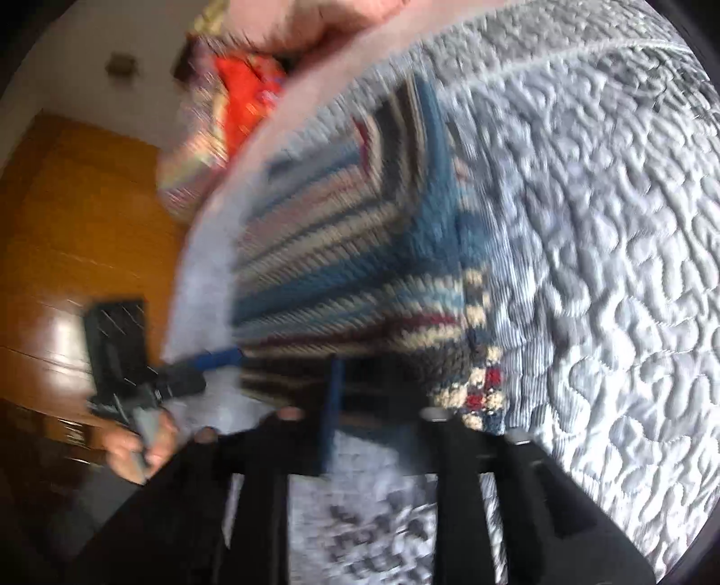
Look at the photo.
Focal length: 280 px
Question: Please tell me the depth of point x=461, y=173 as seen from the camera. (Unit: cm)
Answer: 18.3 cm.

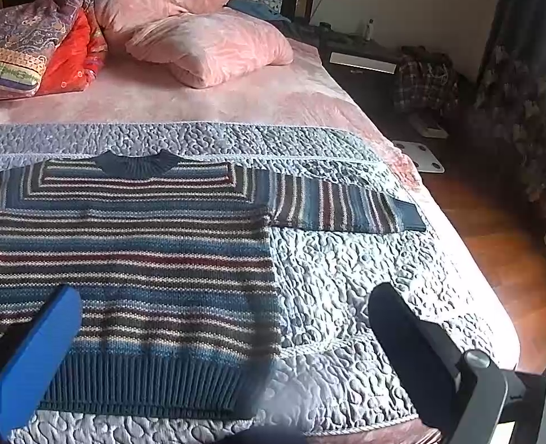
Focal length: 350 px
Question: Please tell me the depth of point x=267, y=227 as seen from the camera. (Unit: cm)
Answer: 63.4 cm.

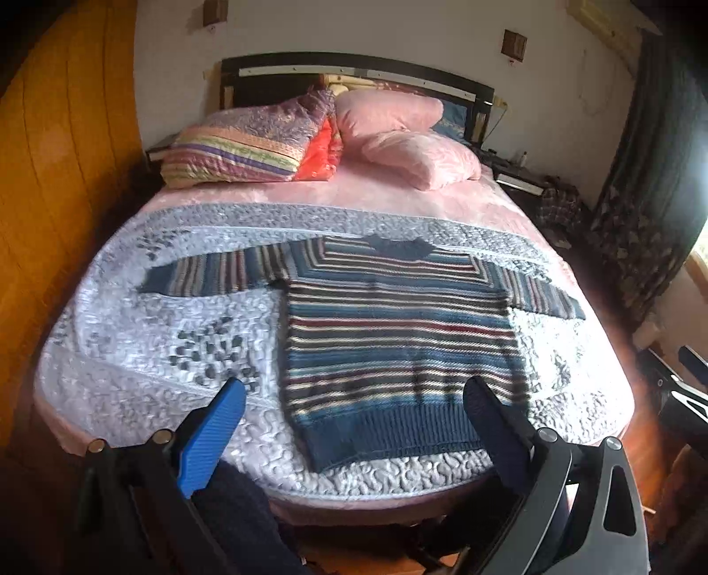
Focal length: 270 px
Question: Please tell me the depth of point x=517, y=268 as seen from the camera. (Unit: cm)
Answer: 75.6 cm.

